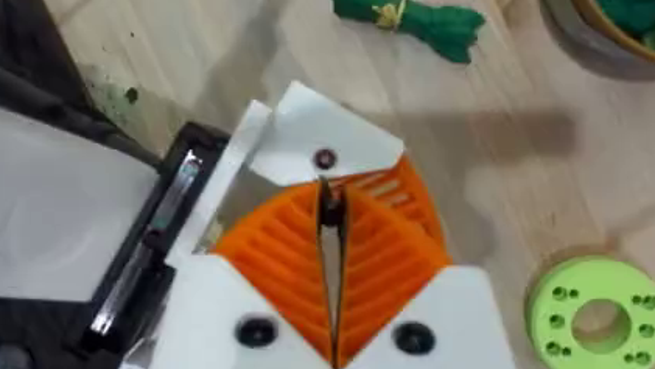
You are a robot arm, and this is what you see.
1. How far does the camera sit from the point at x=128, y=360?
About 0.235 metres.
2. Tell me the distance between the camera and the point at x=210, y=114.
About 0.415 metres.
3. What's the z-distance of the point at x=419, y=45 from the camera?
About 0.395 metres.
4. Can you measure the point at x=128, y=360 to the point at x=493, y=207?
About 0.266 metres.
